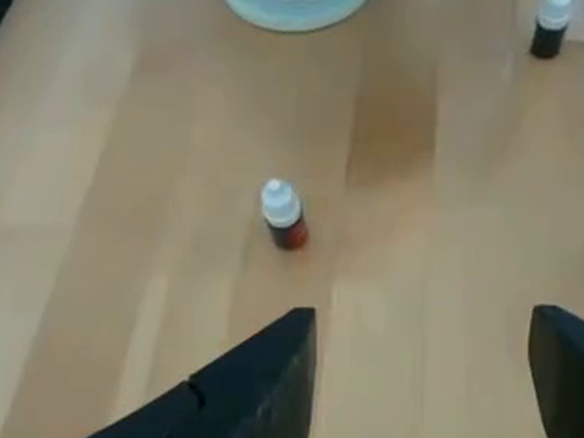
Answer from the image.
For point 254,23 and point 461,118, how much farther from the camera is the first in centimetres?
5.8 centimetres
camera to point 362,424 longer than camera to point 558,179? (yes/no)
no
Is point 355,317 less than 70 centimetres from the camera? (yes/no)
yes
